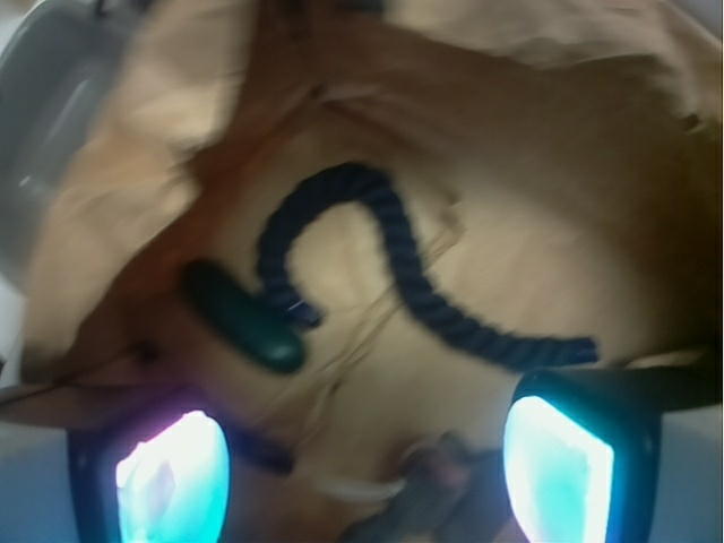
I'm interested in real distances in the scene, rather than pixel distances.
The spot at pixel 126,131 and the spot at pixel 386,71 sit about 10.8 centimetres from each other.
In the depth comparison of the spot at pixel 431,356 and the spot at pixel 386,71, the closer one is the spot at pixel 386,71.
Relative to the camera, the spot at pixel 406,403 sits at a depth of 17.6 centimetres.
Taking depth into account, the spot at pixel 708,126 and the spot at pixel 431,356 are 13.2 centimetres apart.
